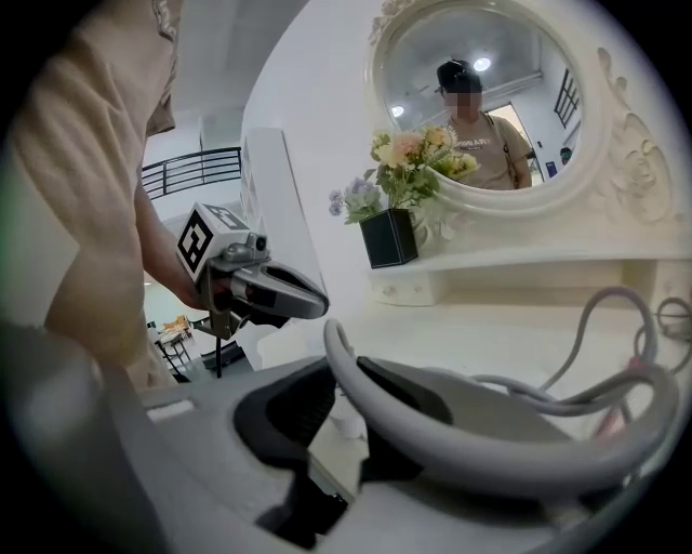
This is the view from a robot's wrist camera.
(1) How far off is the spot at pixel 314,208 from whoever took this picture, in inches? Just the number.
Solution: 34.0
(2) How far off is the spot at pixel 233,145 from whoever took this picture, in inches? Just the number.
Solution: 102.3
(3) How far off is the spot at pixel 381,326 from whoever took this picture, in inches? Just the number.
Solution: 12.1
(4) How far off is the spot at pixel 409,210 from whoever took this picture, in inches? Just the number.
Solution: 14.3
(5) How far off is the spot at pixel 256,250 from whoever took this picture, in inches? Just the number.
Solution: 7.6
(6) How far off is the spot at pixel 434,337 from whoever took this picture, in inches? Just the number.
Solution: 8.7
